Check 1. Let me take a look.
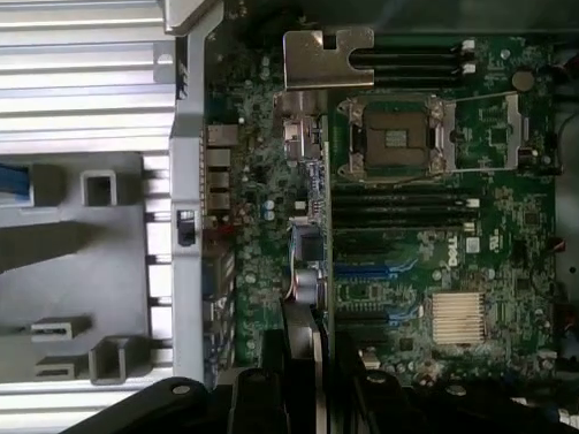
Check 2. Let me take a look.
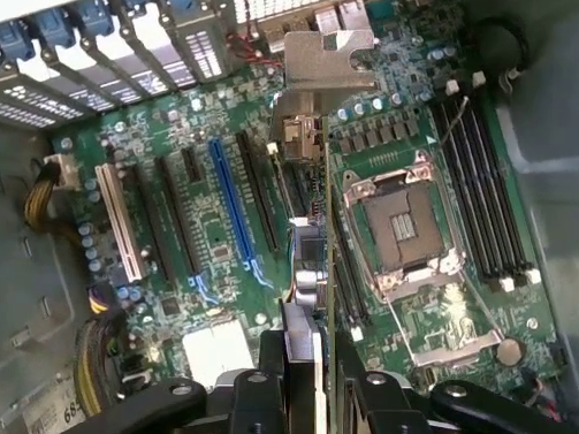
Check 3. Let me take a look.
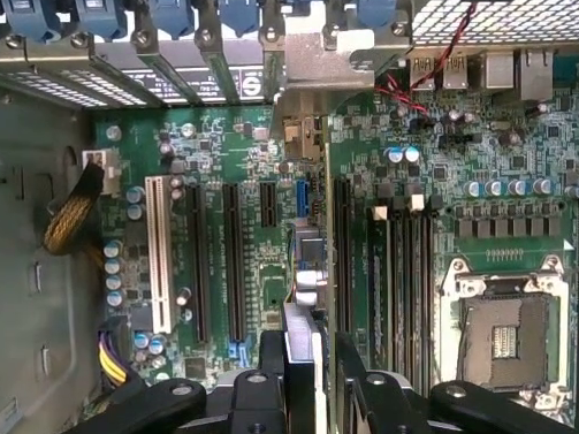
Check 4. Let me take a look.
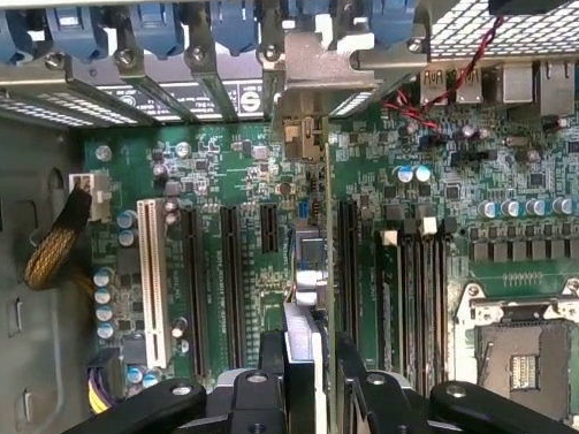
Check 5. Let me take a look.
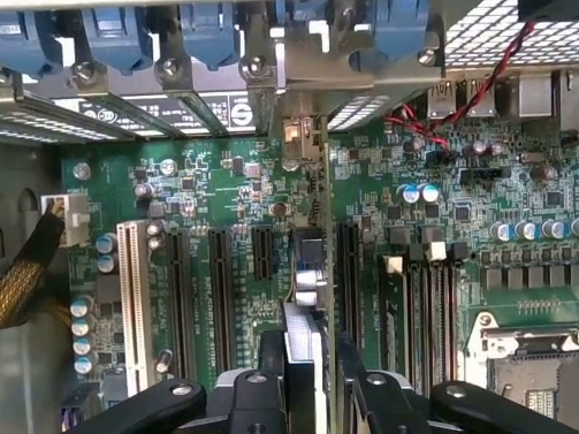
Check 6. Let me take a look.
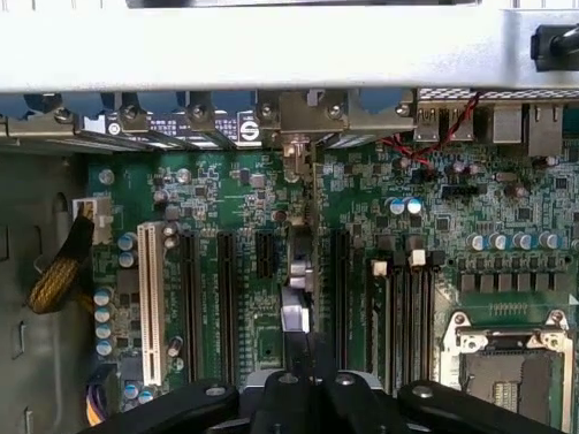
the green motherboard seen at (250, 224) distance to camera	0.247 metres
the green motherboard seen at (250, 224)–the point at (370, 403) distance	0.159 metres
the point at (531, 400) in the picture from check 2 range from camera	0.318 metres
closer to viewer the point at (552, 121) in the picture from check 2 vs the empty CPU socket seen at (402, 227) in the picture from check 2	the point at (552, 121) in the picture from check 2
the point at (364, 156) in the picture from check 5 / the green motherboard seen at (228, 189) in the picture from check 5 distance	0.067 metres
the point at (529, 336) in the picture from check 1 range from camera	0.409 metres
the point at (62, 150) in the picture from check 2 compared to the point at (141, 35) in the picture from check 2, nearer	the point at (141, 35) in the picture from check 2
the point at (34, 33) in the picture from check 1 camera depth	0.405 metres
